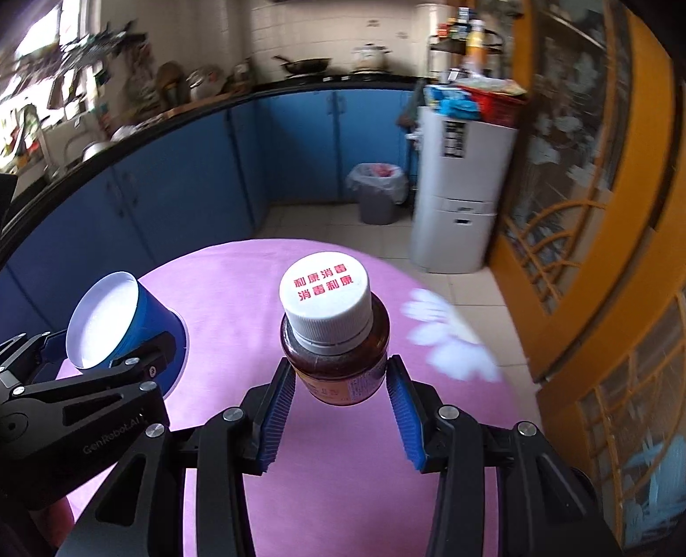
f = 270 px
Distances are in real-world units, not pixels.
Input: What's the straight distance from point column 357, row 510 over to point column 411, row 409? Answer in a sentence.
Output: Going straight from point column 357, row 510 to point column 411, row 409 covers 126 millimeters.
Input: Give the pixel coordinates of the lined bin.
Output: column 375, row 193
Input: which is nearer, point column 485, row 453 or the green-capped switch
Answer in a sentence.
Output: No green-capped switch in view, so I can't say.
